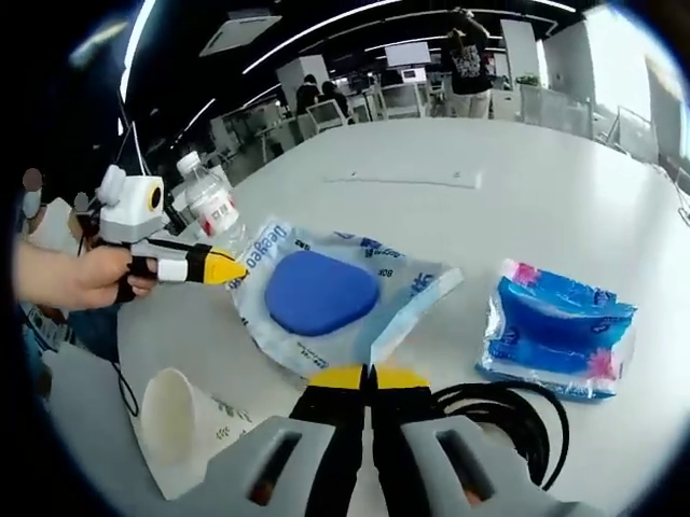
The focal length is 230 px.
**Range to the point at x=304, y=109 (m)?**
About 2.539 m.

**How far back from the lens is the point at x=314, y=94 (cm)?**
The camera is 243.6 cm from the point at x=314, y=94.

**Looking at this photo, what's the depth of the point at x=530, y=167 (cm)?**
The depth is 31.1 cm.

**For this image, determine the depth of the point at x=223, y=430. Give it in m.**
Roughly 0.089 m from the viewpoint.

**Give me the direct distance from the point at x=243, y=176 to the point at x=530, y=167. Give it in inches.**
Around 195.5 in.

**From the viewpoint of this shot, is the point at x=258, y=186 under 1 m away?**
yes

